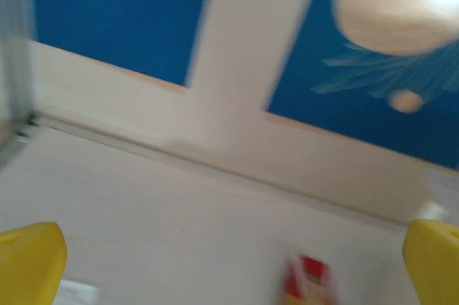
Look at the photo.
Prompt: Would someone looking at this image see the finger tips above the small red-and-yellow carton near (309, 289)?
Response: yes

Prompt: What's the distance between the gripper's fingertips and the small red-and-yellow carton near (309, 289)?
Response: around 35.0 centimeters

